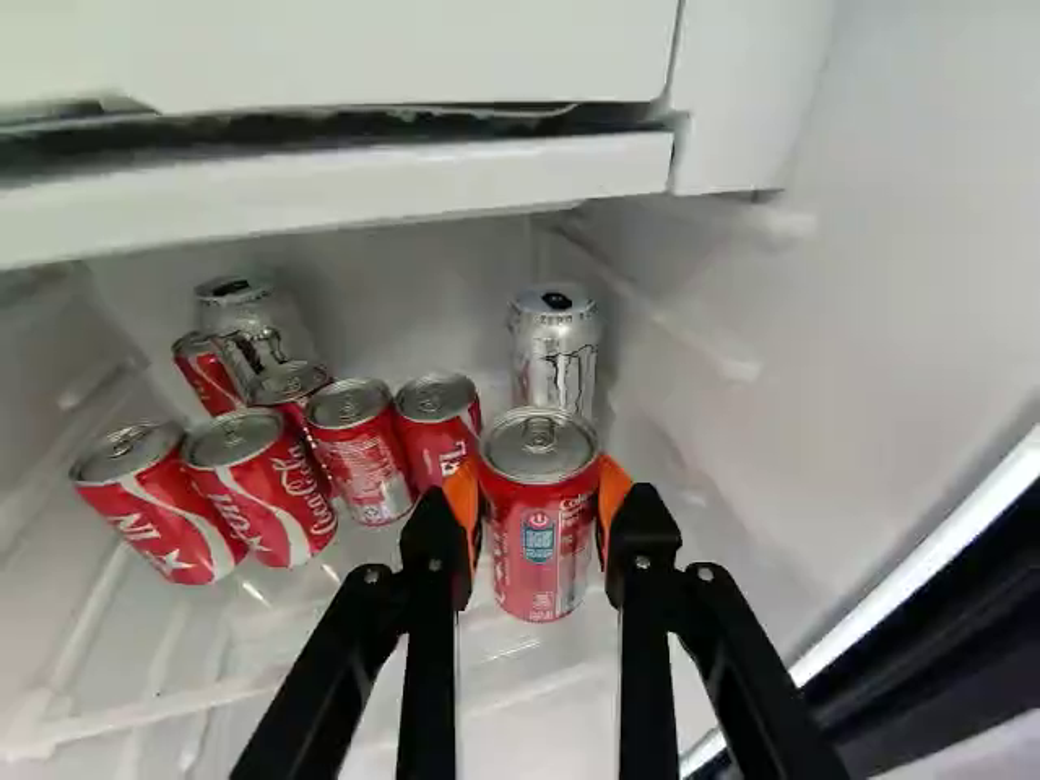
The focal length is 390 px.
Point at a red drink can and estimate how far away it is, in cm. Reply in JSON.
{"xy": [540, 454], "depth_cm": 17.3}
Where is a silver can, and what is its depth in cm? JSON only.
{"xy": [554, 317], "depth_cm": 24.1}
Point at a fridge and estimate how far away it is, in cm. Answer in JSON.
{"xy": [788, 190], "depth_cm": 13.0}
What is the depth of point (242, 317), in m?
0.277
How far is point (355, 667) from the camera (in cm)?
10.3
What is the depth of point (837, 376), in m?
0.129
